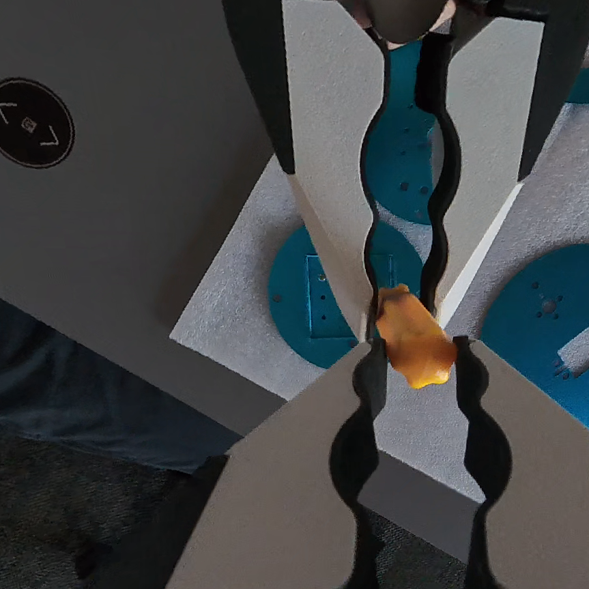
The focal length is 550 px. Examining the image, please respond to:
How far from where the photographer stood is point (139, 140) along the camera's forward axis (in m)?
0.286

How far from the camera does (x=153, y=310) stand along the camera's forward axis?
0.299 metres

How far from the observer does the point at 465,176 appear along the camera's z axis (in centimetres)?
16.2

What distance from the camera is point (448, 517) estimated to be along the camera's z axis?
30.8cm

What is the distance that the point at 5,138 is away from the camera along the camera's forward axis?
29.1 cm

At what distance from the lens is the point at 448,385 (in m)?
0.291

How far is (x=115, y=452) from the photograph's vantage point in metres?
0.489
